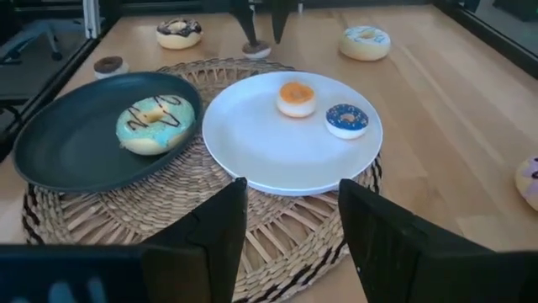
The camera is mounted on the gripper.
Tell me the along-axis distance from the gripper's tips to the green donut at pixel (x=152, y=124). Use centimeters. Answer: ~17.6 centimeters.
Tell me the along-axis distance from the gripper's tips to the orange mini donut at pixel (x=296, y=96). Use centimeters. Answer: ~23.5 centimeters.
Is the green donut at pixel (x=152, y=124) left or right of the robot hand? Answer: Left.
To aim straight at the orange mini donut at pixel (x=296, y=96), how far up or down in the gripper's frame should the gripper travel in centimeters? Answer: Up: 0.1 centimeters.
